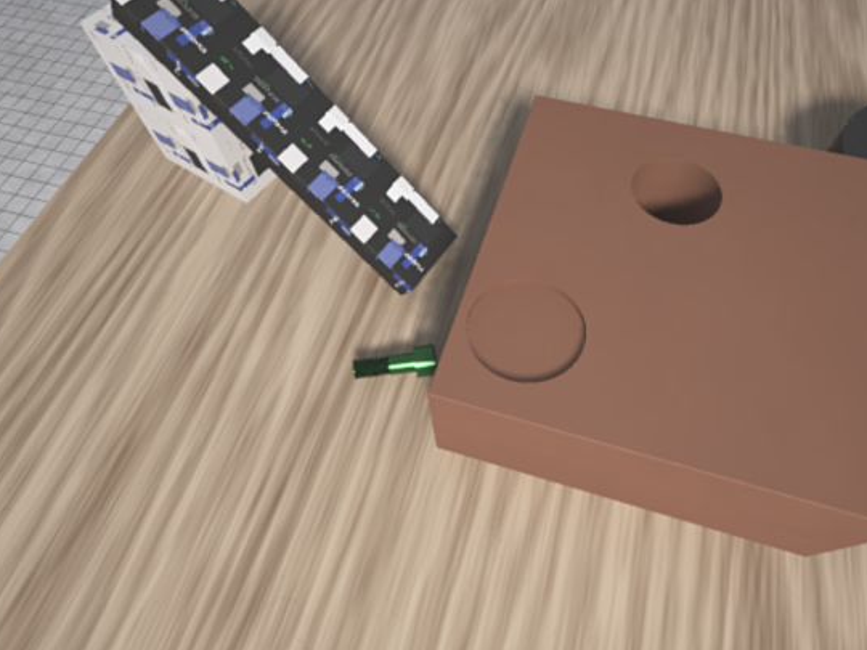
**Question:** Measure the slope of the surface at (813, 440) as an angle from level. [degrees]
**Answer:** 0 deg

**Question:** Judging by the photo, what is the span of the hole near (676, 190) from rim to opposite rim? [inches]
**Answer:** 2 inches

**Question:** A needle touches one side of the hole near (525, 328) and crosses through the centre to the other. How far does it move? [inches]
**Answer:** 2 inches

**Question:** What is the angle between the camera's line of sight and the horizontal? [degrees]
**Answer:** 60 deg

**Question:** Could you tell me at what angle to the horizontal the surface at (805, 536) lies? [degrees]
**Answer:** 90 deg

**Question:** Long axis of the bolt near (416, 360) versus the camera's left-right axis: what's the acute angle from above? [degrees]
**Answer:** 6 deg

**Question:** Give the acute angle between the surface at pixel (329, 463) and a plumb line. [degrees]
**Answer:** 90 deg

